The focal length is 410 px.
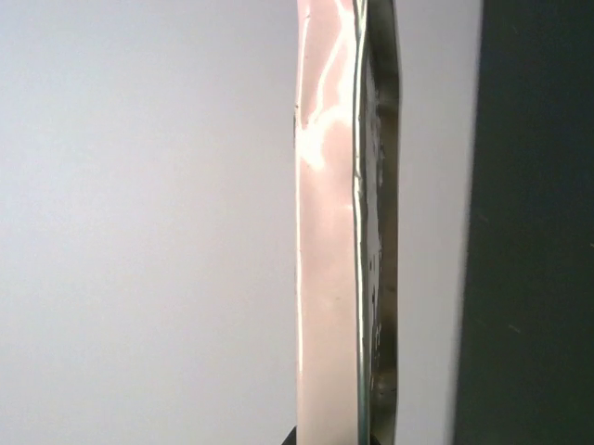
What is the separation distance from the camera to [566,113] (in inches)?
16.67

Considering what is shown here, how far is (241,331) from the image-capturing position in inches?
22.18

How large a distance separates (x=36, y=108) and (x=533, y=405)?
0.696 m

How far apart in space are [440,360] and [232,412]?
0.317m

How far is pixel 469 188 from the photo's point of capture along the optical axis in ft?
1.994

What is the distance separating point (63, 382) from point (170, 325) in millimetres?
145

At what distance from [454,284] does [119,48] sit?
1.882 ft

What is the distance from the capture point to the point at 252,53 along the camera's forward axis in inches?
22.04

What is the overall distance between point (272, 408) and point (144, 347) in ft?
0.635

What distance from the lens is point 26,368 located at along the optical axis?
53.1cm

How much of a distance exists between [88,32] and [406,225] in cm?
49.6

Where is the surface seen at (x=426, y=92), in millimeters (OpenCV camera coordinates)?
(196, -198, 596)

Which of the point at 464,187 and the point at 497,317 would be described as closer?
the point at 497,317

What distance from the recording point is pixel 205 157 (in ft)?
1.820

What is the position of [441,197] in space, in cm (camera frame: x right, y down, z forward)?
(22.1, -3.8, 60.2)

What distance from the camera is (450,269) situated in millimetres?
605

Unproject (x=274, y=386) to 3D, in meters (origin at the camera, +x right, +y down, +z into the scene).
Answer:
(-0.031, 0.230, 0.570)

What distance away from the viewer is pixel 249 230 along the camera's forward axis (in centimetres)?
56.2

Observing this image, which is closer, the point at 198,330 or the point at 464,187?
the point at 198,330

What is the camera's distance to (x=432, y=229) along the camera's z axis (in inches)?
23.64

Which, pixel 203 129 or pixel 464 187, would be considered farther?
pixel 464 187
